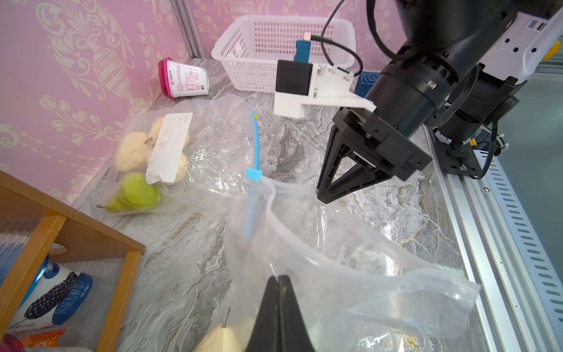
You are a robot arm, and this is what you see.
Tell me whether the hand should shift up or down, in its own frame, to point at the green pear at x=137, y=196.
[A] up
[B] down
B
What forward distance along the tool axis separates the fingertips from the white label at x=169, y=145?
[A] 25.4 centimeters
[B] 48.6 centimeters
A
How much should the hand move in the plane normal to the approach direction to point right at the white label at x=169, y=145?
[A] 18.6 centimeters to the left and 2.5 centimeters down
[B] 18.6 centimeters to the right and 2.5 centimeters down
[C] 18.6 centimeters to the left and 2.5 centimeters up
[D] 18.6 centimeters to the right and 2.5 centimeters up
A
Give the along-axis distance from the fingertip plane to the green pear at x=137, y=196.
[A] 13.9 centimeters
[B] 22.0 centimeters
B
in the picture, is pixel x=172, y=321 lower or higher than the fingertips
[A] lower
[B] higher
A
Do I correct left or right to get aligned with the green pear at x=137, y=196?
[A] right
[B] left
B
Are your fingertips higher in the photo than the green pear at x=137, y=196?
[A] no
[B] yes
A
